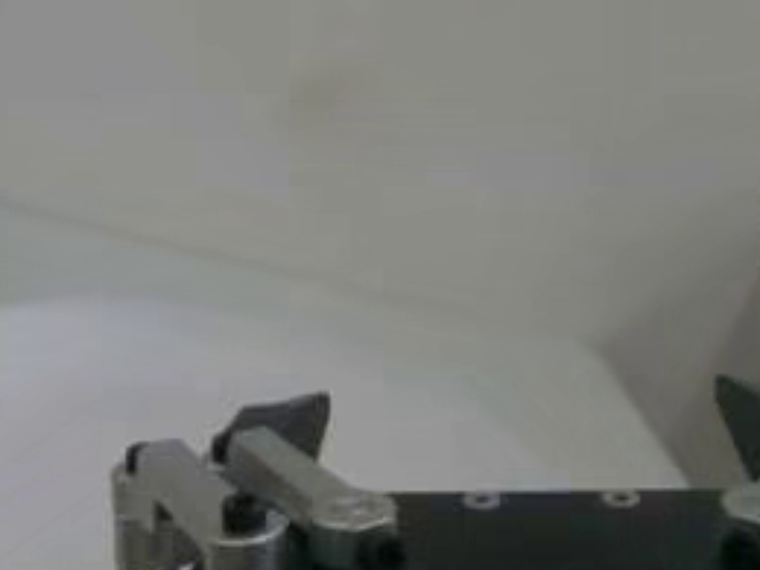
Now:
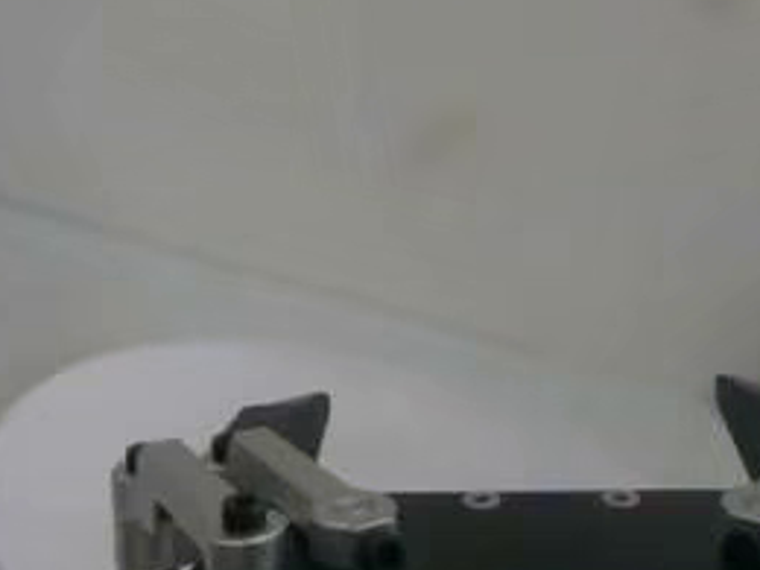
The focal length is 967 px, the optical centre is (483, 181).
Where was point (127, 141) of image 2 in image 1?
out of view
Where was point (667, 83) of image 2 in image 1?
[548, 35]
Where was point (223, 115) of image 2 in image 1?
[96, 77]
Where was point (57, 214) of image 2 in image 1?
out of view
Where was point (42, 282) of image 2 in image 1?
out of view
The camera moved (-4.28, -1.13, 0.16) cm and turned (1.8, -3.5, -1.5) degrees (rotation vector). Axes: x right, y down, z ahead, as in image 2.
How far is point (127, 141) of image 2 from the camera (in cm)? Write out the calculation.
Match in image 1: out of view, so can't triangulate
Depth by eye ≈ 70.4 cm
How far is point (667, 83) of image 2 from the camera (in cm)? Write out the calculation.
Match in image 1: (548, 35)
Lens distortion: small
Without the rotation = (548, 35) rotated by (-1.8, 3.5, 1.5) degrees = (611, 68)
Disparity in x = 611 - 667 = -56 px
Pixels from centre = 611 - 483 = 128 px
Depth = (focal length · move right - pixels from centre · move ahead) / disparity = (967 · (-4.28) - 128 · 0.16) / (-56) = (-4138.76 - 20.48) / (-56) = -4159.24 / (-56) = 74.3 cm
